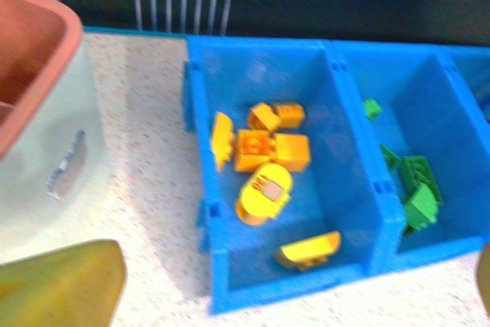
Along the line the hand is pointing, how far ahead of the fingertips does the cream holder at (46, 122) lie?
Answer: ~10.0 cm.
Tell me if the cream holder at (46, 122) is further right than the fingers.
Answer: No.
